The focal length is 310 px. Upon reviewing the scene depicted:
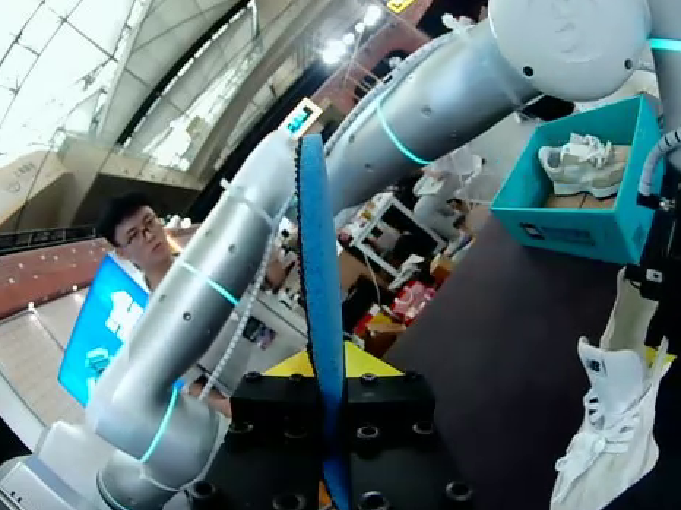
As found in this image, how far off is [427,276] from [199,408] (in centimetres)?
198.8

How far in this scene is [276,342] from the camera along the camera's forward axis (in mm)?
912

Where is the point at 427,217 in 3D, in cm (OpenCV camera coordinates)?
(69.8, -29.8, 238.6)

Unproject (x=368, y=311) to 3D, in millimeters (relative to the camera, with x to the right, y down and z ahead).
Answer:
(201, 403, 2142)

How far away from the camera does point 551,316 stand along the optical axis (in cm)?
48.2

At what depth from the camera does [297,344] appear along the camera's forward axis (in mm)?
937

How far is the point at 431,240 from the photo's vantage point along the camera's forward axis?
8.902 ft

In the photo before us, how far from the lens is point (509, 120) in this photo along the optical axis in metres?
3.067

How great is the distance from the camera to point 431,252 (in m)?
2.748

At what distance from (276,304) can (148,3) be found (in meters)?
5.284

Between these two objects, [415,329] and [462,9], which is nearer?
[415,329]

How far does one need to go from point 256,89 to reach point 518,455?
23.620 ft

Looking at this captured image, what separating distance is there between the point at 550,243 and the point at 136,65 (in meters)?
5.998

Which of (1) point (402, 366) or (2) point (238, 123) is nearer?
(1) point (402, 366)

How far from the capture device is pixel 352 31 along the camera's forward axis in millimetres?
5222

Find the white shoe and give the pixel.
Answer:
(599,434)

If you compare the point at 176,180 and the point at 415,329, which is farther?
the point at 176,180

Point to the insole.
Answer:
[317,310]

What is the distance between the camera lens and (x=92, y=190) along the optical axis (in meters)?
4.076
